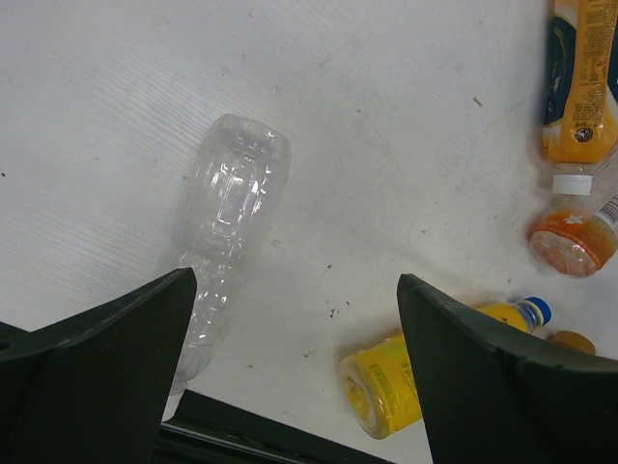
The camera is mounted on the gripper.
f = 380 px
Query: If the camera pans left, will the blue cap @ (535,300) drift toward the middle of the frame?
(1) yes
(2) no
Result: (2) no
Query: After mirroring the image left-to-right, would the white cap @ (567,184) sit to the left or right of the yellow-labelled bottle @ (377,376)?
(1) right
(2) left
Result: (2) left
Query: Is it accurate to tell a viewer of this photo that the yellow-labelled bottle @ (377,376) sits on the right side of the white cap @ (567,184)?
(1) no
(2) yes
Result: (1) no
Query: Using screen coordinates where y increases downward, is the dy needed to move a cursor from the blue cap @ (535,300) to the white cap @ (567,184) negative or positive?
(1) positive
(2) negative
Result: (2) negative
